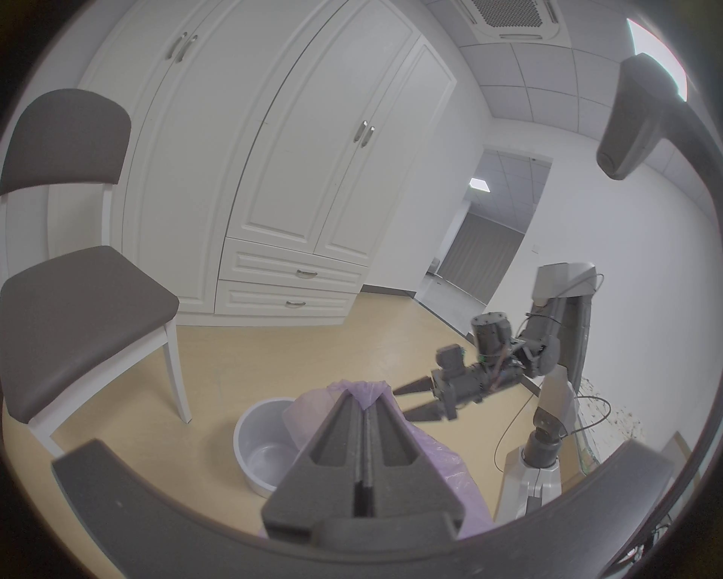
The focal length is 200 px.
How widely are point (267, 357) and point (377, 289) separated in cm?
159.5

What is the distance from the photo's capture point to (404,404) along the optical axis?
0.869m

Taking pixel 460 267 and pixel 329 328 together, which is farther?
pixel 460 267

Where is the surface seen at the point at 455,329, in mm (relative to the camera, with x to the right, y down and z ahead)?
(1188, 485, 2293)

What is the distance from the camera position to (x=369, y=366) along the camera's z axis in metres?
1.050

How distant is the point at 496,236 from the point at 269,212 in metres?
6.918

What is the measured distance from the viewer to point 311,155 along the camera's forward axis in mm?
662

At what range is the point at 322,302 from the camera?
1108 mm

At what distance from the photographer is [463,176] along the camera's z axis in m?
2.086

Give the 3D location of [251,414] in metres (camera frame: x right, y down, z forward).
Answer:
(-0.245, 0.275, 0.355)

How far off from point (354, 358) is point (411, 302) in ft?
5.552

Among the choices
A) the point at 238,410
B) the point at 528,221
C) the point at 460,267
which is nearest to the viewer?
the point at 238,410

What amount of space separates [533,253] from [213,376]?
2.683m

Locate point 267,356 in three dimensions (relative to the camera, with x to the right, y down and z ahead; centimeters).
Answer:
(-42.5, 29.5, 80.6)

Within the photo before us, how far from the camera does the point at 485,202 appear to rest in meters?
4.851

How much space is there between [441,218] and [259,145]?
2.232 m

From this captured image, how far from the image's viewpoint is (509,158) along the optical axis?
249.8 centimetres

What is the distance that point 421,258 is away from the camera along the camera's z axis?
243.2 cm

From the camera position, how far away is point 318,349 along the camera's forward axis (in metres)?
1.006

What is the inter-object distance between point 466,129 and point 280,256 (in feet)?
8.194

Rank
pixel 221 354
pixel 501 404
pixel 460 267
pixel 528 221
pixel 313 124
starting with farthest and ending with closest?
1. pixel 460 267
2. pixel 528 221
3. pixel 501 404
4. pixel 221 354
5. pixel 313 124

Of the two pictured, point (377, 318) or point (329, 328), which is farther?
point (377, 318)

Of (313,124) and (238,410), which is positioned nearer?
(238,410)
